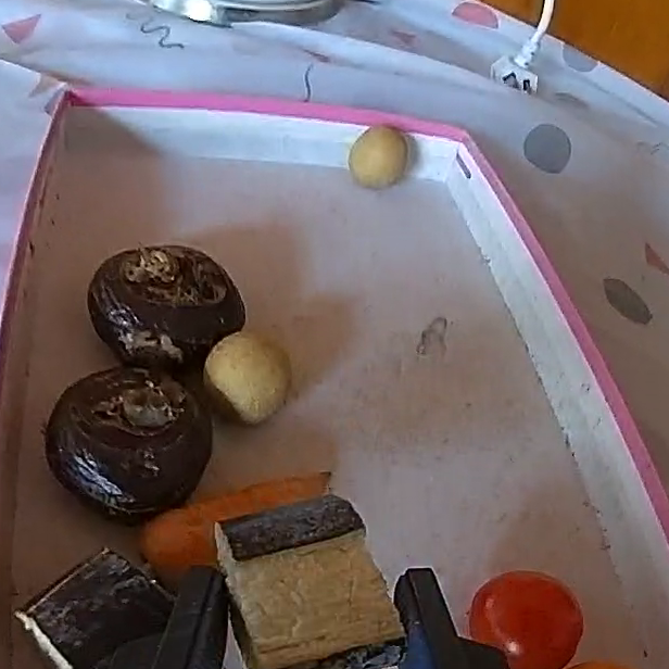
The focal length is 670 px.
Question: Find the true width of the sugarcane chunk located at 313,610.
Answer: 0.024 m

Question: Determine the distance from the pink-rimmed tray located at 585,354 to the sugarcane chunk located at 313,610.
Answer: 0.159 m

